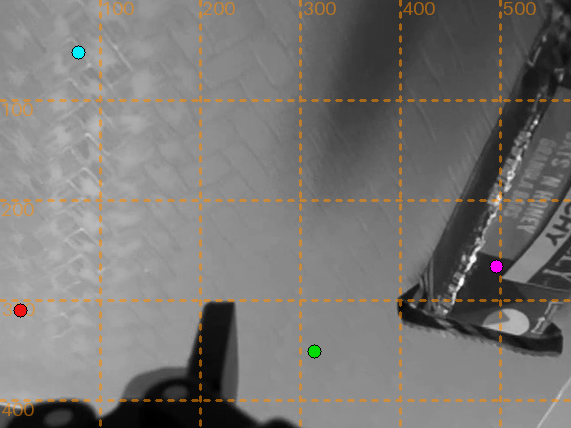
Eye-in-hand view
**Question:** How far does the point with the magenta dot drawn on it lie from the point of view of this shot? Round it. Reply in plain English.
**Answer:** Roughly 8 in.

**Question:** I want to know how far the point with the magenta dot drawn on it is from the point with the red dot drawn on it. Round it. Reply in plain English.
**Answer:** Estimated: 7 in.

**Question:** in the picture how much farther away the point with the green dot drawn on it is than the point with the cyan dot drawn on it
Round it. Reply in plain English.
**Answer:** The point with the green dot drawn on it sits 2 in further back.

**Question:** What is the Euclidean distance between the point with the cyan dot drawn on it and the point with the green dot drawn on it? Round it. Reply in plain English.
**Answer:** Roughly 5 in.

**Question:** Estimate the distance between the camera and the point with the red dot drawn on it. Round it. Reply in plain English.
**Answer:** Close to 10 in.

